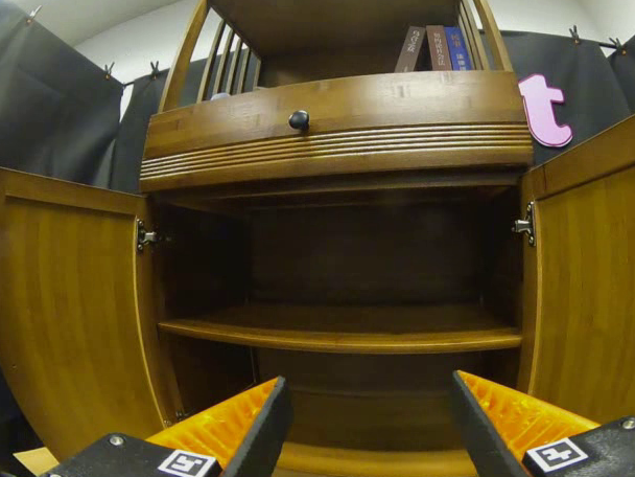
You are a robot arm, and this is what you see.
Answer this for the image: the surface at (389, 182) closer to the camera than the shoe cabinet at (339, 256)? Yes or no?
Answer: yes
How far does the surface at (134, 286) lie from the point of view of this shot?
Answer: Somewhere near 48.5 centimetres.
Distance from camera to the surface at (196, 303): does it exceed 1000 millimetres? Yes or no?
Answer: no
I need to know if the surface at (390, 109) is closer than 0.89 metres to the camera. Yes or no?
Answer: yes
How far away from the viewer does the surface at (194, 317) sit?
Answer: About 61.0 centimetres from the camera.
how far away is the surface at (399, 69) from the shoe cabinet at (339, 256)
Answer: Roughly 51.9 centimetres.
